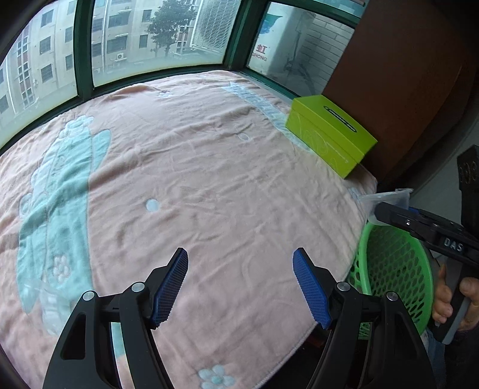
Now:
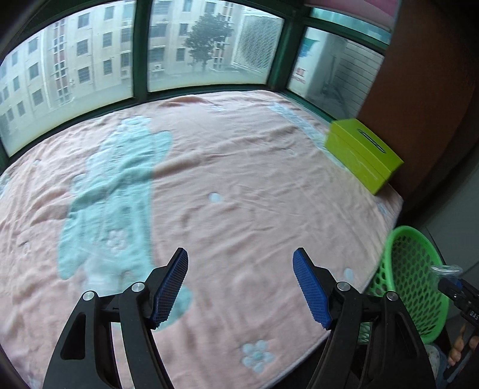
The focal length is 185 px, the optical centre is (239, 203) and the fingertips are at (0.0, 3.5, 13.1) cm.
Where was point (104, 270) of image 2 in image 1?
[55, 301]
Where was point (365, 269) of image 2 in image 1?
[337, 271]
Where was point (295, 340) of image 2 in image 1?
[256, 362]
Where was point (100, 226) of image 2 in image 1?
[45, 253]
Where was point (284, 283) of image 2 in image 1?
[236, 302]
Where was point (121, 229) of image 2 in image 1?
[62, 254]
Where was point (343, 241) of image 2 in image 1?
[308, 240]
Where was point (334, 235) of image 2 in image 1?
[297, 235]
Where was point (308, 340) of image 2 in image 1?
[271, 360]
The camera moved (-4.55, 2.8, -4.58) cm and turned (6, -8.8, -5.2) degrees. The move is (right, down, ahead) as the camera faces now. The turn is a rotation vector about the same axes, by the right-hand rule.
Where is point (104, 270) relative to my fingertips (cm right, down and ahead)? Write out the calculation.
In image 1: (55, 301)
Lens distortion: too large to triangulate
Estimated depth ≈ 18.6 cm
Right of the camera ≈ -18.0 cm
Down from the camera ≈ 8.9 cm
Offset = (right, down, depth) - fingertips = (-18.0, 8.9, 18.6) - (0.0, 3.5, 13.1) = (-18.0, 5.4, 5.5) cm
Between the fingers? no
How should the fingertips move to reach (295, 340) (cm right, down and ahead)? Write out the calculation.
In image 1: (256, 362)
Lens distortion: too large to triangulate
Estimated depth ≈ 17.4 cm
Right of the camera ≈ 7.1 cm
Down from the camera ≈ 17.0 cm
Offset = (right, down, depth) - fingertips = (7.1, 17.0, 17.4) - (0.0, 3.5, 13.1) = (7.1, 13.5, 4.3) cm
Between the fingers? no
